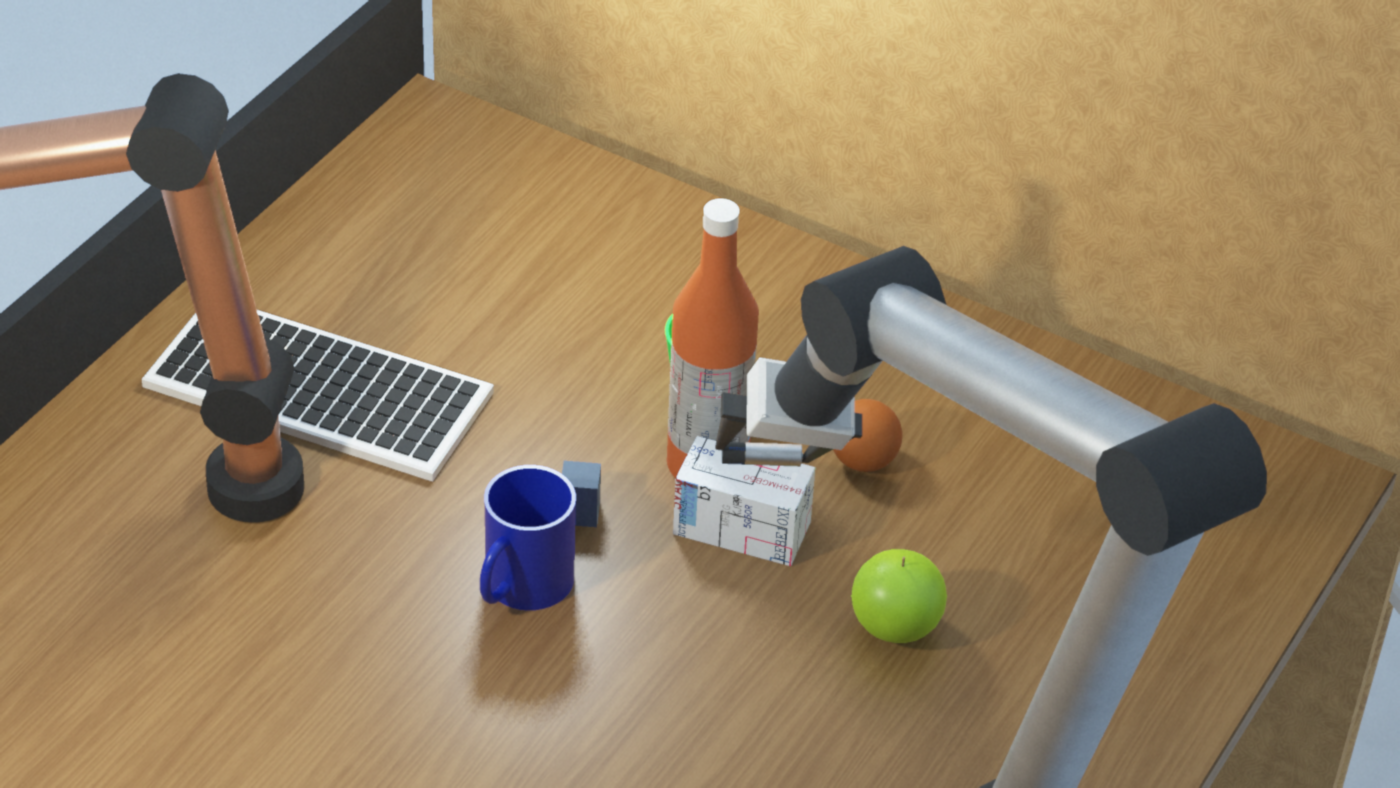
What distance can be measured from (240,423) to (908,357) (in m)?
0.73

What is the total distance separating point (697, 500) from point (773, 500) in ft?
0.23

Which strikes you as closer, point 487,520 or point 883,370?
point 487,520

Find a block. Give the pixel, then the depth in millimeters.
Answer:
(585, 490), 2755 millimeters

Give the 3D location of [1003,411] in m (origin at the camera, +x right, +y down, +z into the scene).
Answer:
(0.208, 0.012, 2.118)

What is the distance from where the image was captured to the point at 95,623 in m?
2.68

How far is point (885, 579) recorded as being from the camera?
8.704ft

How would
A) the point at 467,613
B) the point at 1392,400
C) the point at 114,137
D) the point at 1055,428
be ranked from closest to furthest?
the point at 1055,428 < the point at 114,137 < the point at 467,613 < the point at 1392,400

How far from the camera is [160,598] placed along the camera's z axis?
2703 mm

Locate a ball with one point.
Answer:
(875, 438)

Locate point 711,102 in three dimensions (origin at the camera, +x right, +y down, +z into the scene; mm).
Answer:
(12, -296, 3141)

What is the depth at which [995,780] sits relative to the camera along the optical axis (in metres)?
2.37

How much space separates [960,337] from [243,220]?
1.10 m

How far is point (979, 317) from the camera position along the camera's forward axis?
3.01 metres

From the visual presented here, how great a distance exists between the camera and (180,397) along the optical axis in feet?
9.46

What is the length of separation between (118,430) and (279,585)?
0.25 meters

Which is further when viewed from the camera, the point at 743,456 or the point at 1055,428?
the point at 743,456

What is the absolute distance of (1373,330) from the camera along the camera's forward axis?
112.74 inches

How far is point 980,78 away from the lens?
293.4cm
